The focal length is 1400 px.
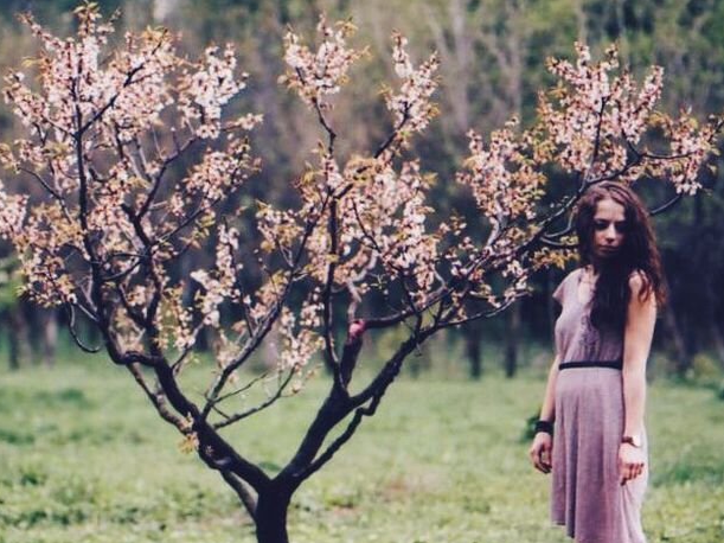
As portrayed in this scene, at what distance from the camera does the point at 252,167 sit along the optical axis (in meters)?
8.42

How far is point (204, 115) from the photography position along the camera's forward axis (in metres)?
8.30

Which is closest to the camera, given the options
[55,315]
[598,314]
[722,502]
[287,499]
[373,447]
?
[598,314]

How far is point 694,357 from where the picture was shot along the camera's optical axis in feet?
95.5

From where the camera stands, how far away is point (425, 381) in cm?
2974

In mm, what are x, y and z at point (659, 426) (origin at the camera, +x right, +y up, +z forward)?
(4004, -2093, 19198)

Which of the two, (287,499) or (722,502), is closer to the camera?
(287,499)

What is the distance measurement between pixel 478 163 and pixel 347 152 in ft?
72.0

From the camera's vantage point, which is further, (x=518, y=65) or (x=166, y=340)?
(x=518, y=65)

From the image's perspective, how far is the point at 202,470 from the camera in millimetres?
15984

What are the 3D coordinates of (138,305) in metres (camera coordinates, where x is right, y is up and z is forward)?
(-1.40, -0.21, 8.66)

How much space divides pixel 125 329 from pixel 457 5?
72.9ft

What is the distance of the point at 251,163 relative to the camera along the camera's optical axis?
344 inches

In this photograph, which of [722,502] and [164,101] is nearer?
[164,101]

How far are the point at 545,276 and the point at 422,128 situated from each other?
80.0ft

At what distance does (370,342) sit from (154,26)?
23.3 m

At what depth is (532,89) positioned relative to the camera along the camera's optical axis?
31.2m

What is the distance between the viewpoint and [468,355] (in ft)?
108

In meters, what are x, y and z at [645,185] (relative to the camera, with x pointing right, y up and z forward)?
(5.89, 1.79, 29.78)

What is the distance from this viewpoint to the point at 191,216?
853cm

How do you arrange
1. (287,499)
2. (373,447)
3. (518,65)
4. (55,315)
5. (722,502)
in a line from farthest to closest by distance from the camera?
(55,315)
(518,65)
(373,447)
(722,502)
(287,499)

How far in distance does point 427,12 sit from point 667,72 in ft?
17.1

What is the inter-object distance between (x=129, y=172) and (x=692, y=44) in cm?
2419
